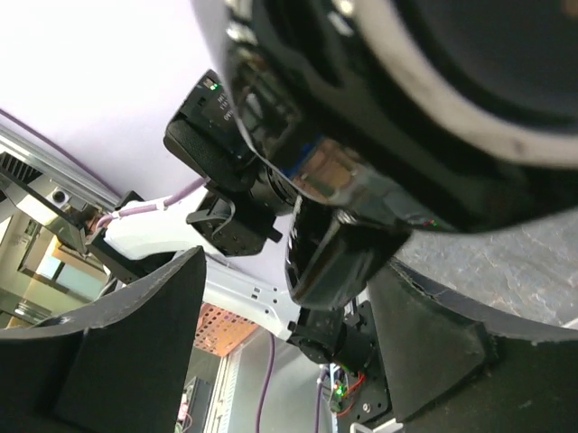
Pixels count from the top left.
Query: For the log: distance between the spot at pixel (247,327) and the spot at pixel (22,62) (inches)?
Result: 30.6 inches.
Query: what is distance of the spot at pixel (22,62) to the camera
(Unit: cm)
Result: 63.6 centimeters.
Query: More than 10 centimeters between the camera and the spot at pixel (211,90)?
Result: Yep.
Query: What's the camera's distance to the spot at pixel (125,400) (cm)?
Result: 7.8 centimeters.
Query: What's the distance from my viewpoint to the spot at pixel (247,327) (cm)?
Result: 97.9 centimeters.
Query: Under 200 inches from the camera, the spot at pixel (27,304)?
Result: Yep.
